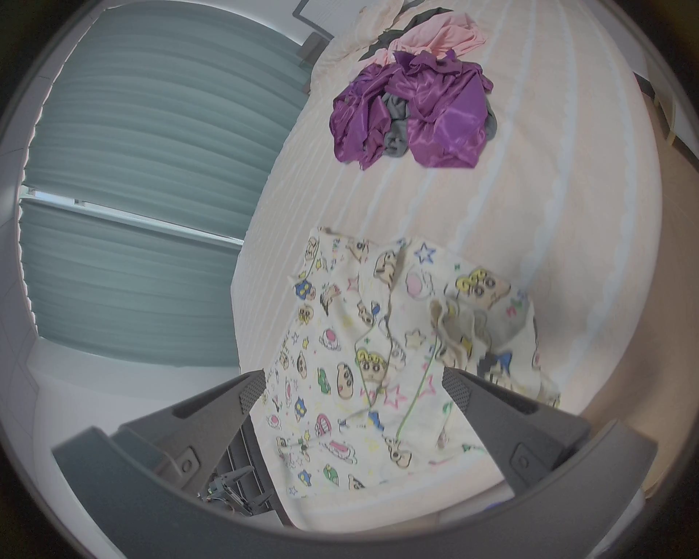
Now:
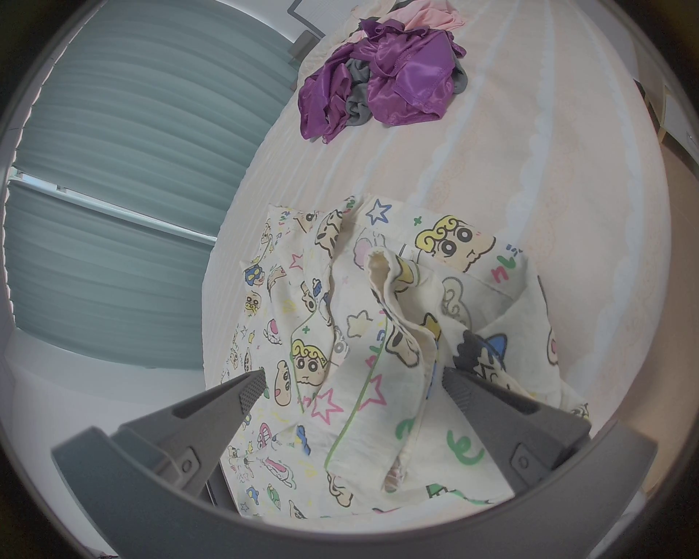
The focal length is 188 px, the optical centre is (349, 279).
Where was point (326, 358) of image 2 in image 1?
[385, 362]
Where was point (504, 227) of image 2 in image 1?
[517, 276]
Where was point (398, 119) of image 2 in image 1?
[436, 162]
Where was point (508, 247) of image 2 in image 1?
[518, 293]
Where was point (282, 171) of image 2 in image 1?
[317, 188]
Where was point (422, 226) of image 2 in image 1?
[461, 272]
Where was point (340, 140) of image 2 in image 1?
[378, 170]
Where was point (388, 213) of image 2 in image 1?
[433, 256]
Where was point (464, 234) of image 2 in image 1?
[490, 282]
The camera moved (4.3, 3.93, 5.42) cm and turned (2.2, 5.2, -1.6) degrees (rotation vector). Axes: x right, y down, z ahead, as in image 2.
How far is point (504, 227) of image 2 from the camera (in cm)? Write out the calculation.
Match in image 1: (517, 276)
Lens distortion: too large to triangulate
Depth ≈ 9.2 cm
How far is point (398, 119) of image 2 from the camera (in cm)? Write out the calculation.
Match in image 1: (436, 162)
Lens distortion: too large to triangulate
Depth ≈ 17.1 cm
